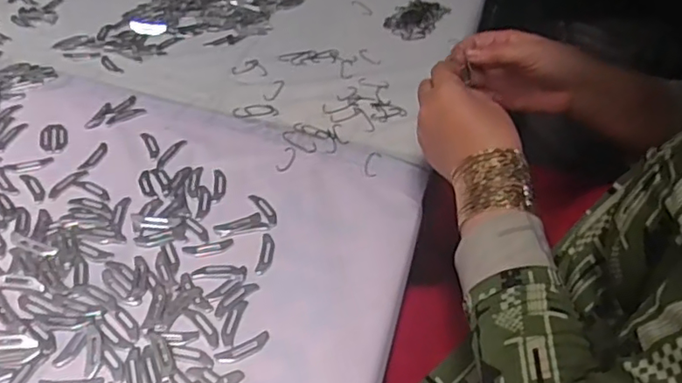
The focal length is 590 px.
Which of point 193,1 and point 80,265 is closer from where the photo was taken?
point 80,265

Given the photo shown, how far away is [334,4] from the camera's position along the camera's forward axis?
32.64 inches

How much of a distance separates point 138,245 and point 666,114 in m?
0.475

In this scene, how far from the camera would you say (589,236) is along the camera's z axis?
44.5cm

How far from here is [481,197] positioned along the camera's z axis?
44.0 cm

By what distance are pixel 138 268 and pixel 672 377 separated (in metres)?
0.400

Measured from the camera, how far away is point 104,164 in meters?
0.587

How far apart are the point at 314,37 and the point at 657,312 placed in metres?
0.590

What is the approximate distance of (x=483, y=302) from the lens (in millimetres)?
395

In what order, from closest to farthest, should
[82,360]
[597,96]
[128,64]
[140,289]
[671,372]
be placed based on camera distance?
[671,372]
[82,360]
[140,289]
[597,96]
[128,64]

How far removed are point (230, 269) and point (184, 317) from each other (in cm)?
5.7

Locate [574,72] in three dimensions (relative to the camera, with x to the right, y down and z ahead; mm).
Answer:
(204, -104, 519)

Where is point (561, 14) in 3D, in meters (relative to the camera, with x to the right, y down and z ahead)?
(0.279, -0.224, 0.752)

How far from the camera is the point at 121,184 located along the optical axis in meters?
0.568

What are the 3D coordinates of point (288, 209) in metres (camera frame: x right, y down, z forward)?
(-0.050, 0.017, 0.562)

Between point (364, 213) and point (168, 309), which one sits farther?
point (364, 213)

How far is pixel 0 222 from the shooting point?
52.7 centimetres

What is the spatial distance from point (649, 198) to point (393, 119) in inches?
13.85

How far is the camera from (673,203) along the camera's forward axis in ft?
1.048

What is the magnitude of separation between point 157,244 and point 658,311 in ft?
1.295

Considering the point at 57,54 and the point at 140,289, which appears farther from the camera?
the point at 57,54

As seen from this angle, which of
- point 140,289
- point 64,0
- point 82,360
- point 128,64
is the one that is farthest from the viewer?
point 64,0

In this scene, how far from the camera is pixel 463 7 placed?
0.847m
